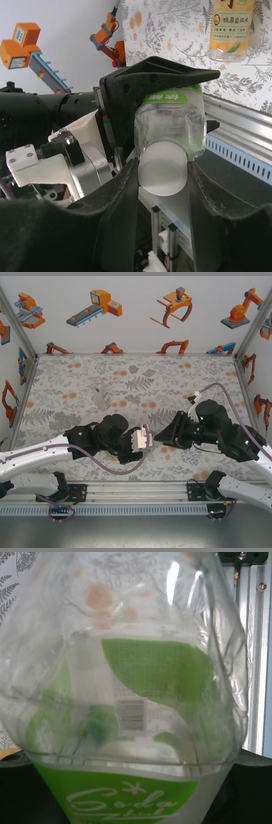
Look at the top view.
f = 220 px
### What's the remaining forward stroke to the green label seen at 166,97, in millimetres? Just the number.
61

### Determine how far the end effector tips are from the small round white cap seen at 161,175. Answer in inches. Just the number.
0.6

